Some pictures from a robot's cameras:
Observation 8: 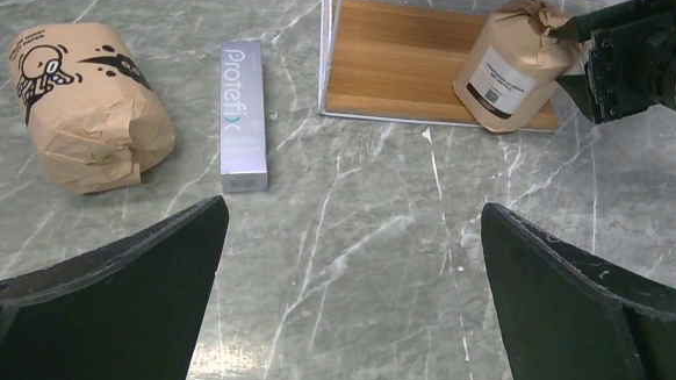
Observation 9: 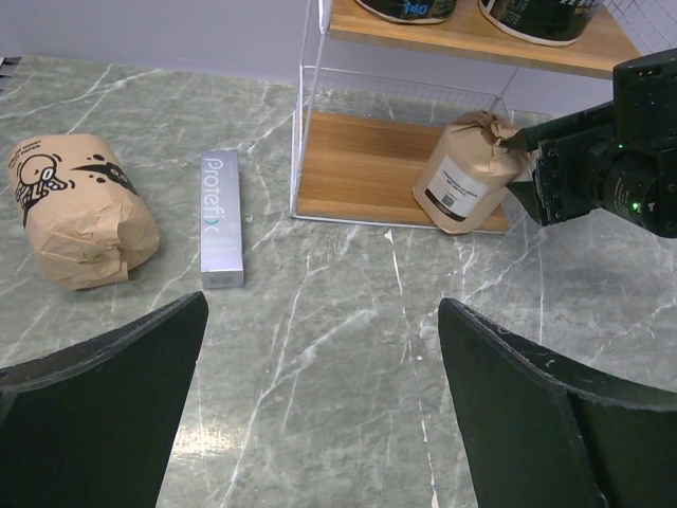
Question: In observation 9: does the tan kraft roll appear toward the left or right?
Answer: left

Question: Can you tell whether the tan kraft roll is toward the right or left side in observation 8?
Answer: left

